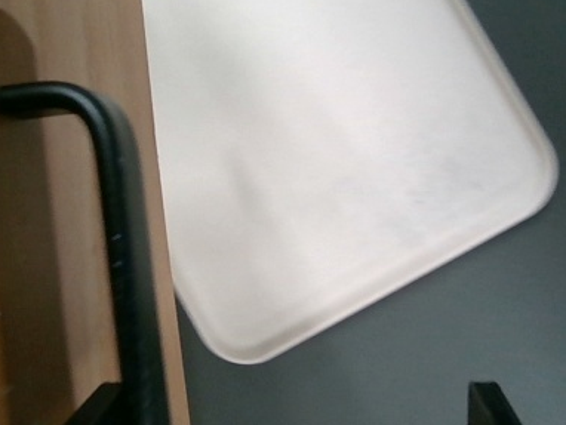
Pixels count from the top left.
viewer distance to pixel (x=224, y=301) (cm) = 41.8
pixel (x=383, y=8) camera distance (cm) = 38.5
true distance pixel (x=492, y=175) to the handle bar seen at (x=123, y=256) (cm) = 29.8
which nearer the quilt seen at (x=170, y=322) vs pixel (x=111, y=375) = Not found.
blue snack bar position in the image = No blue snack bar visible.
